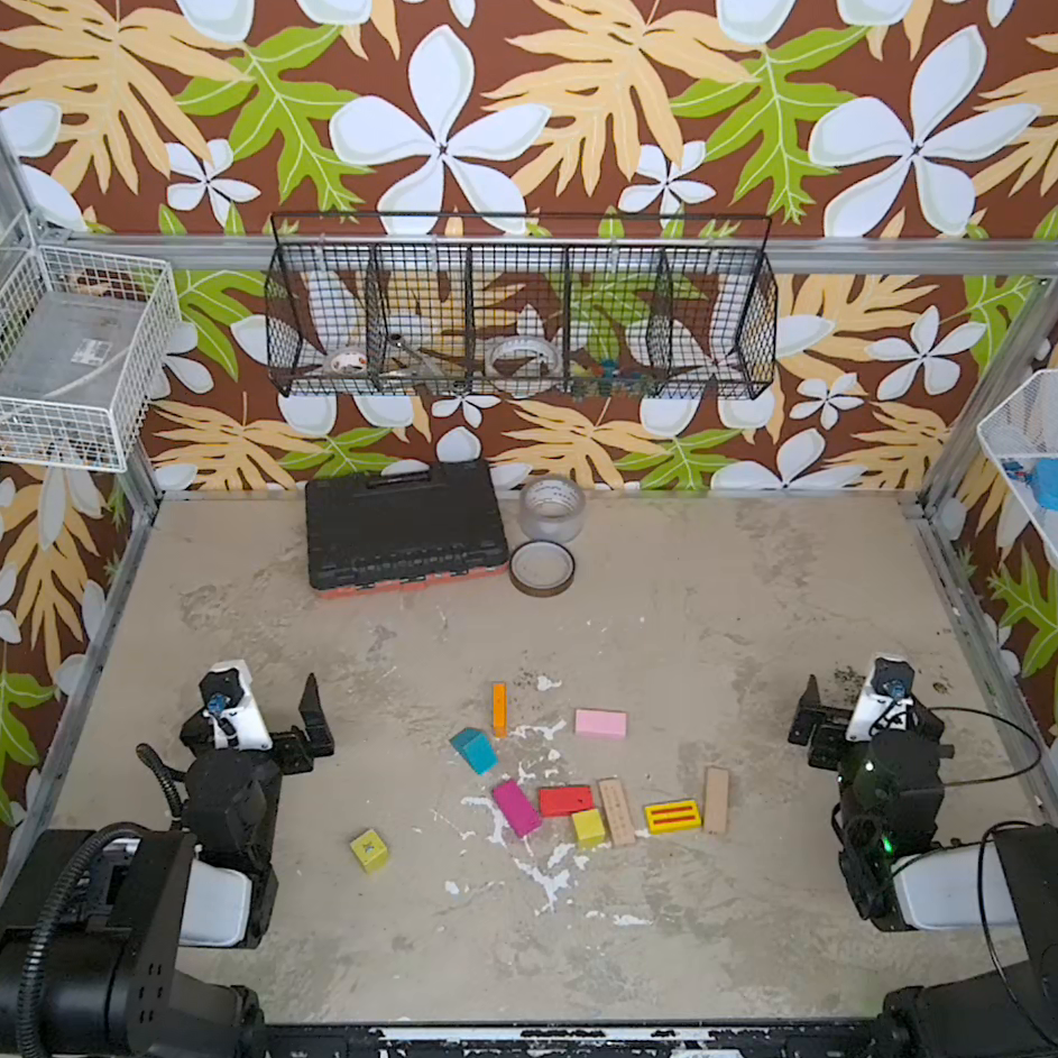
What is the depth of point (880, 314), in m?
1.03
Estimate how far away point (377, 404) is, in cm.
115.0
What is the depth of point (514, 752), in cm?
96.6
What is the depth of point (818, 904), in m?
0.86
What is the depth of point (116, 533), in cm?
119.5
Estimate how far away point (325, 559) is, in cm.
109.0
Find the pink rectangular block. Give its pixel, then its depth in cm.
(591, 724), 97.7 cm
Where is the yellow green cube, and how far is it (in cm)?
(368, 848), 86.9 cm
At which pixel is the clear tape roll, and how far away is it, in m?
(552, 505), 1.214 m
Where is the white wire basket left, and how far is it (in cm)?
(55, 355), 87.2 cm
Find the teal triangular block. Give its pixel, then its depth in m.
(480, 751), 0.947 m
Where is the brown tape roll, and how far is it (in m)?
(544, 568), 1.145 m
